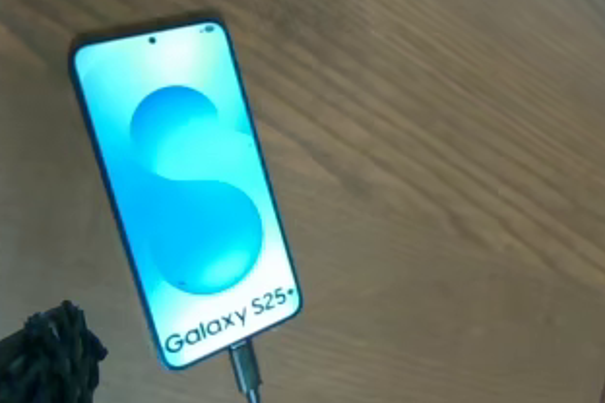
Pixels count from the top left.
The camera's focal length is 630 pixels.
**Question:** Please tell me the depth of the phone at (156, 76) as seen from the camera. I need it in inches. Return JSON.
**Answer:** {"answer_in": 11.6}

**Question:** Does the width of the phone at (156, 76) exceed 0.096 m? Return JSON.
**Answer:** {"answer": false}

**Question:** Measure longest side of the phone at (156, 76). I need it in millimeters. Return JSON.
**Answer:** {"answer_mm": 159}

